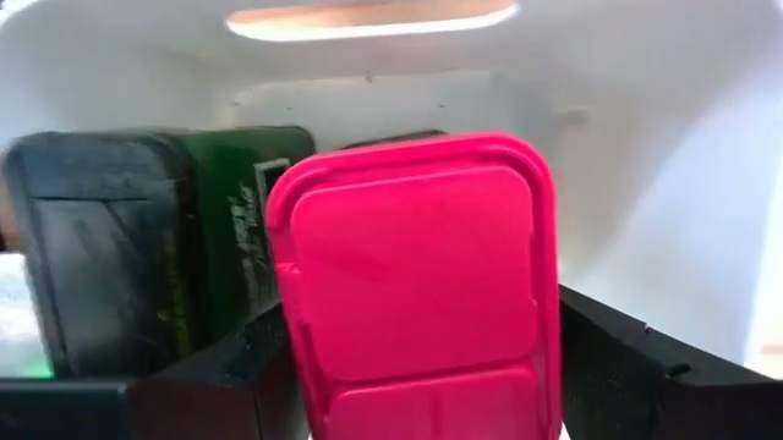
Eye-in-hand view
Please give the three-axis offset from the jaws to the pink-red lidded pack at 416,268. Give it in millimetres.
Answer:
6 millimeters to the left, then 26 millimeters up, then 37 millimeters back
